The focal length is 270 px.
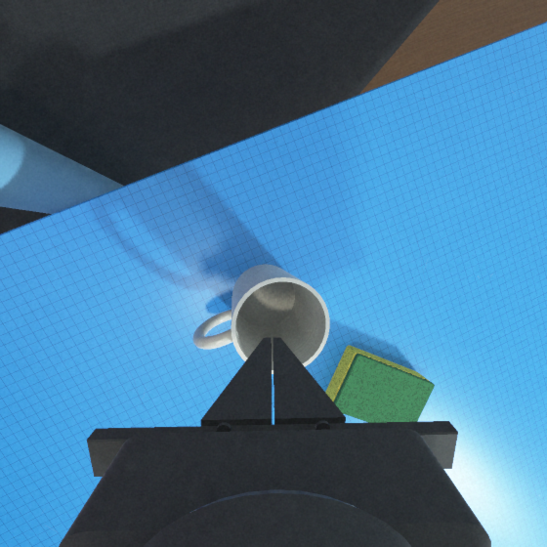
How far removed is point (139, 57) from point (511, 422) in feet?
2.384

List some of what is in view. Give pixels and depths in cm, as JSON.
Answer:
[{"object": "sponge", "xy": [377, 389], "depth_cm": 29.9}, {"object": "mug", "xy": [271, 315], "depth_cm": 29.8}]

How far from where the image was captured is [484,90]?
30.6 centimetres

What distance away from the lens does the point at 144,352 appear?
0.287 meters

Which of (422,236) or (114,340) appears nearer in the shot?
(114,340)

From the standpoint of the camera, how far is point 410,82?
293 millimetres

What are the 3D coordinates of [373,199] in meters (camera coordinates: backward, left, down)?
(-0.303, -0.114, -0.084)

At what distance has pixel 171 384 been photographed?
0.295m

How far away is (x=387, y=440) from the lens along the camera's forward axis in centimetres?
8.3

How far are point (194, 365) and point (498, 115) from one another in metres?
0.454

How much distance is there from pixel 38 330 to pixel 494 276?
524 mm

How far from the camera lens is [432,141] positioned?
12.00 inches

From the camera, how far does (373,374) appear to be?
29.6cm

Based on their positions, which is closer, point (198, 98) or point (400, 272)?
point (400, 272)

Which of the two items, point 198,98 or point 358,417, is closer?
point 358,417

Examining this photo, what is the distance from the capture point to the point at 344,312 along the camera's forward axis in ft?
1.032

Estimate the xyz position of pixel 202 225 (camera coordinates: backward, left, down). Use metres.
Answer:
(-0.280, 0.074, -0.051)

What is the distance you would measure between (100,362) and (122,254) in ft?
0.386
